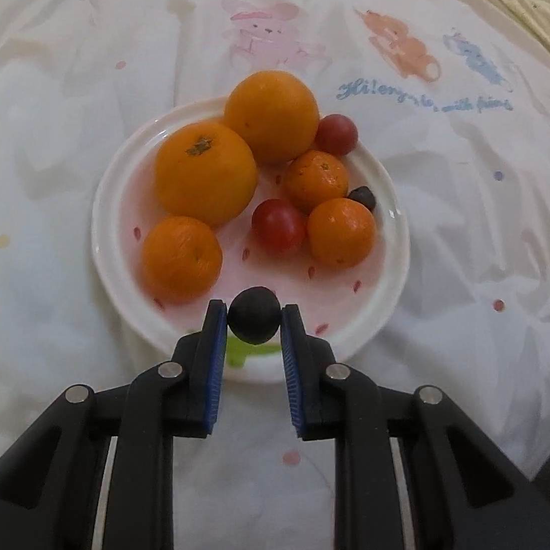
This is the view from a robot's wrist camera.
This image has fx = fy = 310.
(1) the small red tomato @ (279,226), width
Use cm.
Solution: 3.5cm.
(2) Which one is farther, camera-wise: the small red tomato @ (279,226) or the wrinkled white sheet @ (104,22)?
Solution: The wrinkled white sheet.
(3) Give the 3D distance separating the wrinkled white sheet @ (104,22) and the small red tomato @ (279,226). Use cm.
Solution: 29.1cm.
